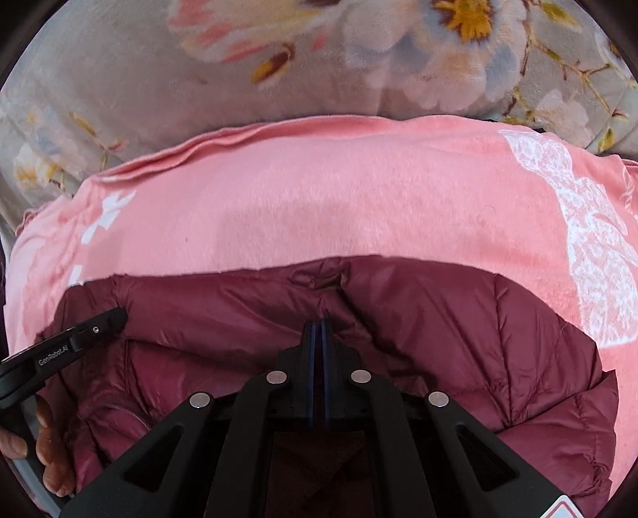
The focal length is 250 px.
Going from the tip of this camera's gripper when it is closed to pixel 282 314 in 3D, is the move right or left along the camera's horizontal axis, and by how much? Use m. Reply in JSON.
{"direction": "left", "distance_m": 0.021}

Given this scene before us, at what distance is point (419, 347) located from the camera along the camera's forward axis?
3.79 inches

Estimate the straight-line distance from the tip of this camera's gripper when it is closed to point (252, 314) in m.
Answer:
0.040

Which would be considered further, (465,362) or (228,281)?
(228,281)

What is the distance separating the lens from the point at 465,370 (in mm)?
88

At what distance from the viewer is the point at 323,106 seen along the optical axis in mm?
222

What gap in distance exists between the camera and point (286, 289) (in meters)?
0.130

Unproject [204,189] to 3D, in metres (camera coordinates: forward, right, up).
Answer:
(0.216, -0.114, 0.077)

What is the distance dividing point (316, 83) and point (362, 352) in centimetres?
23.5

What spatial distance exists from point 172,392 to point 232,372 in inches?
1.75

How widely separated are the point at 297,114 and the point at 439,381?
269 mm

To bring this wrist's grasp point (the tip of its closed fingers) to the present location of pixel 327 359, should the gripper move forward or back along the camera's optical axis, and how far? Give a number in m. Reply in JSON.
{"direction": "back", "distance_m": 0.041}

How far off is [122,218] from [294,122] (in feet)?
0.801

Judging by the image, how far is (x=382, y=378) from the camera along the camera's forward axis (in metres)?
0.075

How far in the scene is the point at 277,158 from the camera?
211 mm

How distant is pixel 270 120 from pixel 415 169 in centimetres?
17.1

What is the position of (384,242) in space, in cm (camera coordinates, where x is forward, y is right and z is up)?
(14.8, 3.9, 1.6)

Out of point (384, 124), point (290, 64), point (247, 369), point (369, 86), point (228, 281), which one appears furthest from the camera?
point (384, 124)

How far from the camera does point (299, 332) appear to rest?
0.406 feet

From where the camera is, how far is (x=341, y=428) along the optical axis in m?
0.065

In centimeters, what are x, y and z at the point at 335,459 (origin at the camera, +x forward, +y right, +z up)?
(8.6, 0.7, -8.6)

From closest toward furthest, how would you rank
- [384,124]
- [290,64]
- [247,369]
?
[247,369] < [290,64] < [384,124]

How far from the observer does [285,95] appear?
0.205 m

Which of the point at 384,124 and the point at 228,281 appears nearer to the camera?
the point at 228,281

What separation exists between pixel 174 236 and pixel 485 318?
0.773 ft

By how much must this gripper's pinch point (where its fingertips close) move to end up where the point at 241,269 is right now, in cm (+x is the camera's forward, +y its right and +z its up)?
(2.5, -5.2, 3.6)
